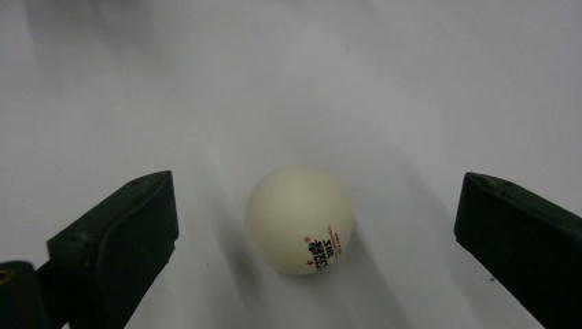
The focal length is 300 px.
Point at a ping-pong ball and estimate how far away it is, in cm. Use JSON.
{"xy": [298, 220], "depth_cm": 9.4}
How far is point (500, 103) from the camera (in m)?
0.173
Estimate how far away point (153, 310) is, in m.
0.111
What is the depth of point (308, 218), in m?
0.094
